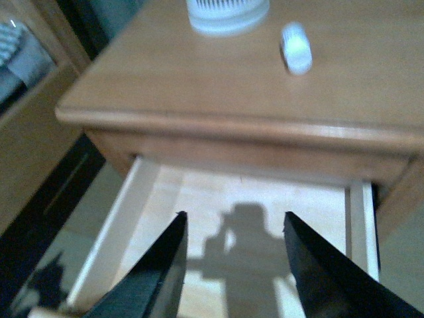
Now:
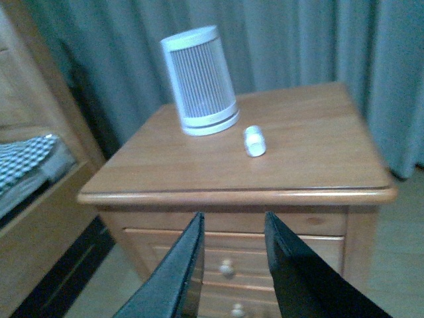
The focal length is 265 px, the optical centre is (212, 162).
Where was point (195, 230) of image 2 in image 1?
on the gripper
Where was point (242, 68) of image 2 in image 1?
out of view
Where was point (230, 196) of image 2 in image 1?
[261, 128]
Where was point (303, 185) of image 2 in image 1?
[368, 121]
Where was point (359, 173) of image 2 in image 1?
out of view
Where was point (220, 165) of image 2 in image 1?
[245, 80]
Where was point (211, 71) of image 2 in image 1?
out of view
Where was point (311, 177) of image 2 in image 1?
[378, 109]
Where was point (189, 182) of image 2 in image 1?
[202, 103]
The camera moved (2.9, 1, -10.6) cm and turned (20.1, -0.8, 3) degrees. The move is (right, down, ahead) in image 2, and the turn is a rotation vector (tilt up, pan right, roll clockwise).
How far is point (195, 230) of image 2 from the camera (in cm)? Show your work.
Match in image 1: it moves with the camera, so can't triangulate
Estimated depth ≈ 8.5 cm
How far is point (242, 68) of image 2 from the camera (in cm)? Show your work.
Match in image 1: out of view, so can't triangulate
Estimated depth ≈ 87.7 cm
